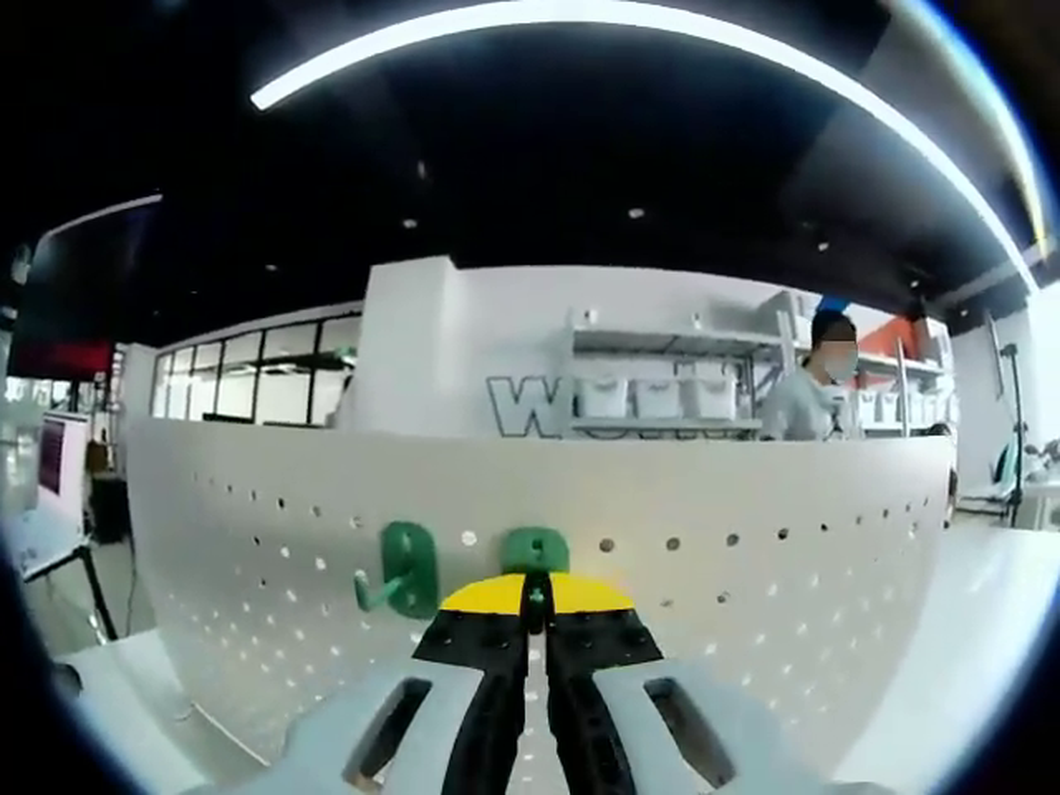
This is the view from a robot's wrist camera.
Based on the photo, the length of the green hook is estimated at one inch.
